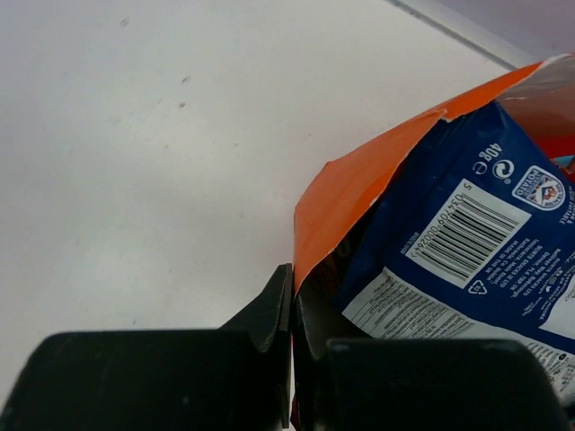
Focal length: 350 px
How much distance separates the camera from the blue snack packet at pixel (458,243)? Answer in a sentence.

Looking through the camera, the blue snack packet at pixel (458,243) is about 140 mm away.

Tell me the distance between the blue snack packet at pixel (458,243) and pixel (482,24). Answer in a sentence.

Pixel (482,24) lies at a distance from the blue snack packet at pixel (458,243) of about 350 mm.

For this photo, is pixel (559,275) or pixel (482,24) closer to the camera? Answer in a sentence.

Comparing pixel (559,275) with pixel (482,24), the nearer to the camera is pixel (559,275).

Which is the more distant of pixel (147,92) and pixel (316,306)? Answer in a sentence.

Between pixel (147,92) and pixel (316,306), the one lying at greater depth is pixel (147,92).

